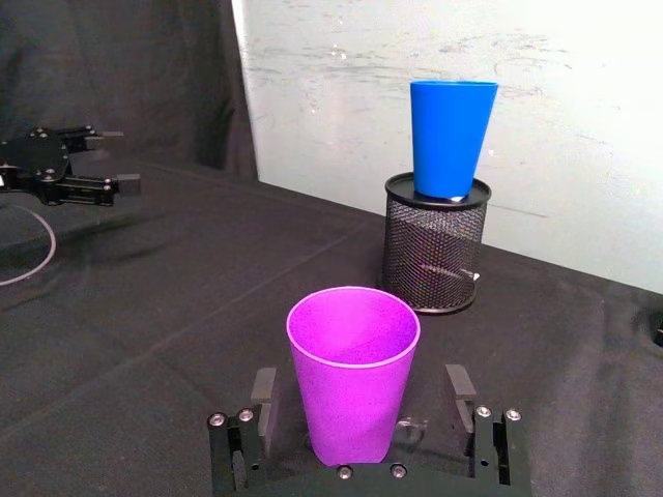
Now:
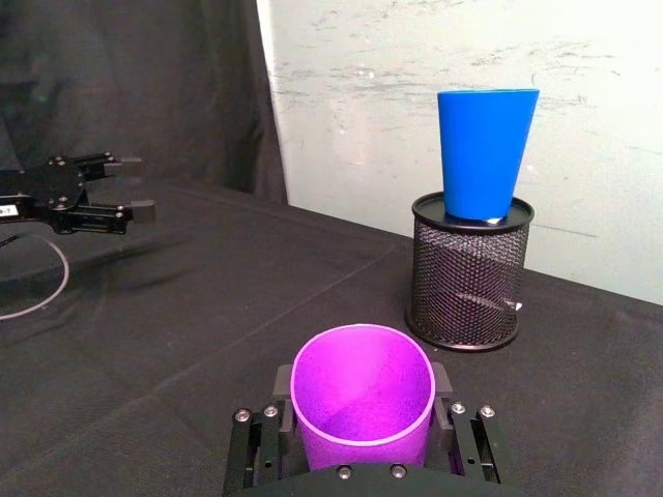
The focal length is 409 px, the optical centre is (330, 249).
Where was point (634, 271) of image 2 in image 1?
[578, 249]
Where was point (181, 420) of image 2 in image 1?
[178, 375]
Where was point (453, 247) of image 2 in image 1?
[420, 223]
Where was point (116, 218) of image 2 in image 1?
[104, 191]
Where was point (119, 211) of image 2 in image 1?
[107, 184]
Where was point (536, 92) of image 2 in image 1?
[496, 86]
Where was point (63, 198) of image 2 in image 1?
[50, 170]
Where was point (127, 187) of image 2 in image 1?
[95, 161]
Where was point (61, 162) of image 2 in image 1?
[43, 134]
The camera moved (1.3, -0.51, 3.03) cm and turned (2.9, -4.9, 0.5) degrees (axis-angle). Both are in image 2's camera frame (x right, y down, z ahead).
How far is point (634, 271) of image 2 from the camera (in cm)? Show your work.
Match in image 1: (578, 249)
Lens distortion: small
Corrected for the turn = (578, 249) rotated by (-2.9, 4.9, -0.5) degrees = (629, 268)
Shift in x = 629 - 634 = -5 px, too small to triangulate
Depth ≈ 58.1 cm
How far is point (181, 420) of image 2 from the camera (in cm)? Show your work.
Match in image 1: (178, 375)
Lens distortion: small
Corrected for the turn = (178, 375) rotated by (-2.9, 4.9, -0.5) degrees = (216, 395)
Shift in x = 216 - 181 = 35 px
Pixels from centre = 216 - 330 = -114 px
Depth = (focal length * move right - pixels from centre * move ahead) / shift = (409 * 1.3 - (-114) * 3.03) / 35 = (531.7 - (-345.42)) / 35 = 877.12 / 35 = 25.1 cm
